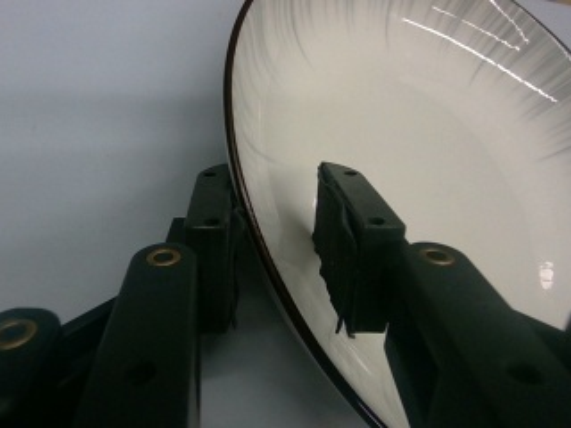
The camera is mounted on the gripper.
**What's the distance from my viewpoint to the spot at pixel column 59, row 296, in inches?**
~3.4 in

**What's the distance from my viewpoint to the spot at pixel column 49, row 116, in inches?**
~3.9 in

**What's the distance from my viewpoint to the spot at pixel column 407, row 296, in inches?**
~2.5 in

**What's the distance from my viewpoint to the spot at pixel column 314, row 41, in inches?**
~5.2 in

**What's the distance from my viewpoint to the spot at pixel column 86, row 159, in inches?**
~3.9 in

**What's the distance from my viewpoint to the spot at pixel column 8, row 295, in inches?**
~3.2 in

